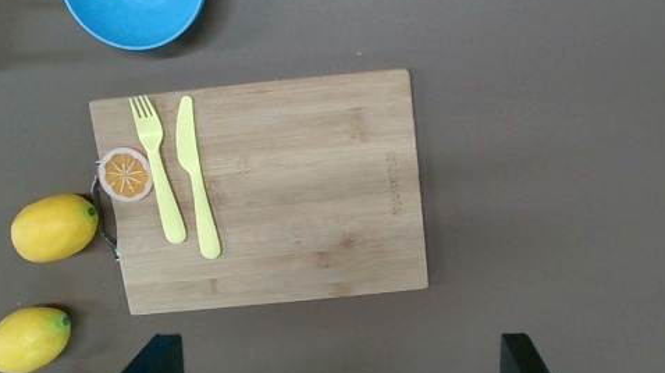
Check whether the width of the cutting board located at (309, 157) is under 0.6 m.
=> Yes.
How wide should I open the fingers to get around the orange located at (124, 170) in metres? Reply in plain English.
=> Best guess: 0.05 m.
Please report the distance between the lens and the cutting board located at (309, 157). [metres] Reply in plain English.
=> Around 0.56 m.
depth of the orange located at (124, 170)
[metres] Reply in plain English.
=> 0.56 m.
